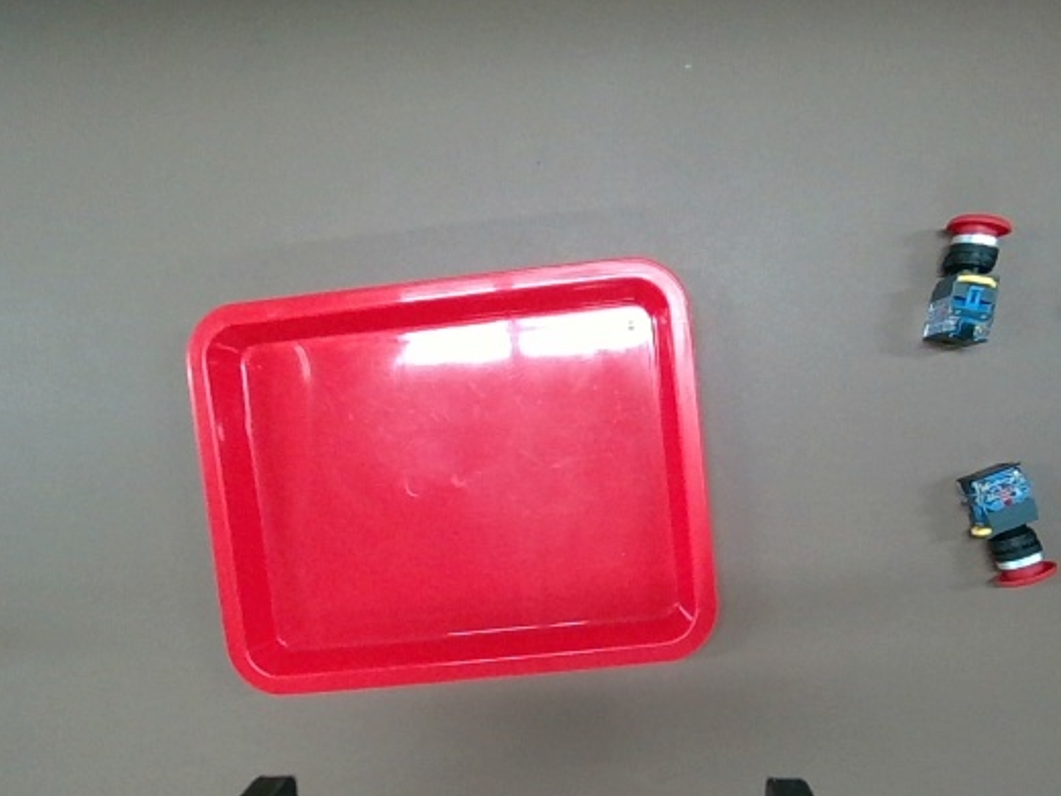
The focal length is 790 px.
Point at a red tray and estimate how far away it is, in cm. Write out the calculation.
Position in the image: (451, 468)
Edge pixels: (209, 505), (700, 454)
Span in pixels = √((700 − 209)² + (505 − 454)²) = 494 px
Real span ≈ 33.1 cm
Distance = focal length × real span ÷ span in pixels = 790 × 33.1 ÷ 494 = 52.9 cm
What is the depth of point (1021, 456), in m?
0.535
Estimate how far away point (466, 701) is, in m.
0.566
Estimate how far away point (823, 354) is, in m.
0.534
